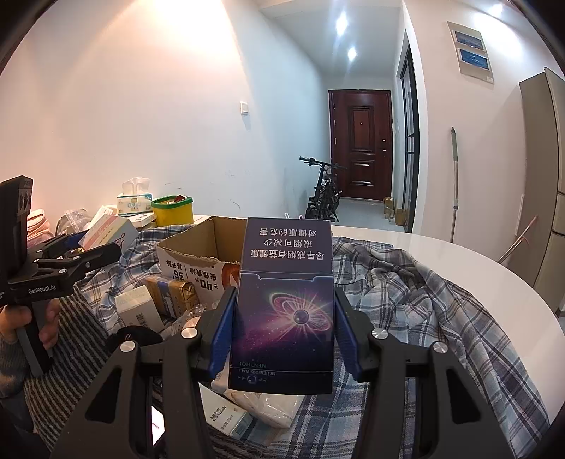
[request] Of the tall carton located at (284, 310) and the spot at (187, 180), which one is farther from the camera?
[reply] the spot at (187, 180)
[request] I want the one farther from the camera, the spot at (274, 294) or the spot at (278, 101).
[reply] the spot at (278, 101)
[request] From where this photo was taken, how far away is the spot at (405, 165)?
[reply] about 2.58 meters
[request] Which has the larger distance to the camera, the spot at (370, 186) or the spot at (425, 239)?
[reply] the spot at (370, 186)
